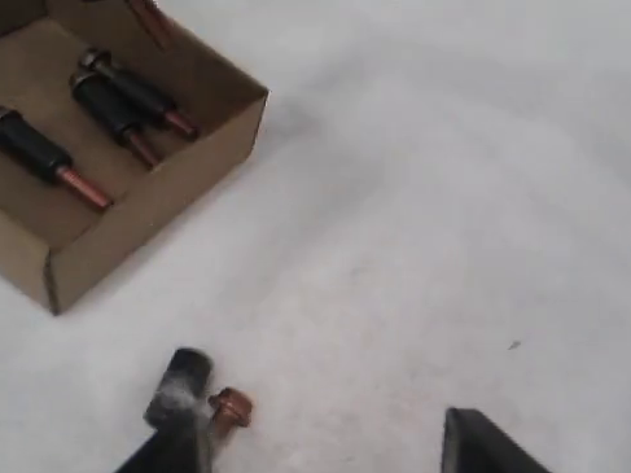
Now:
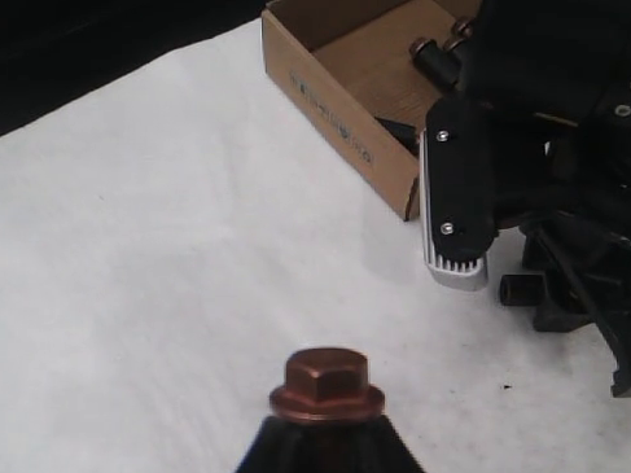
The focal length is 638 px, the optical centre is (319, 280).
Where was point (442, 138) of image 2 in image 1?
moved
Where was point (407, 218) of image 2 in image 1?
[57, 310]
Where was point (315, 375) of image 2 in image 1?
moved
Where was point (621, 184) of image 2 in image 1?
moved
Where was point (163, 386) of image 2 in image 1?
out of view
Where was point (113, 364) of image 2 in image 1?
out of view
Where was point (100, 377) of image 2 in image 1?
out of view
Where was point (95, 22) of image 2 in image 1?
out of view
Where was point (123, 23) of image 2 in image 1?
out of view
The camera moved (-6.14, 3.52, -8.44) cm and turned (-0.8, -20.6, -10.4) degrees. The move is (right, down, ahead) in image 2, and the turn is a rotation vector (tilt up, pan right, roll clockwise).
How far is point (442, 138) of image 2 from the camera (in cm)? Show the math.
In image 1: it moved, so can't triangulate
Depth by eye ≈ 23.6 cm
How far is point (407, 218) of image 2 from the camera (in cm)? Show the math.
In image 1: (57, 310)
Lens distortion: small
Corrected for the turn = (57, 310) rotated by (0.8, 20.6, 10.4) degrees = (298, 275)
Parallax in x = 298 - 407 = -109 px
Pixels from centre = 298 - 319 = -21 px
Depth = (focal length * move right - pixels from centre * move ahead) / parallax = (638 * (-6.14) - (-21) * (-8.44)) / (-109) = (-3917.32 - 177.24) / (-109) = -4094.56 / (-109) = 37.6 cm
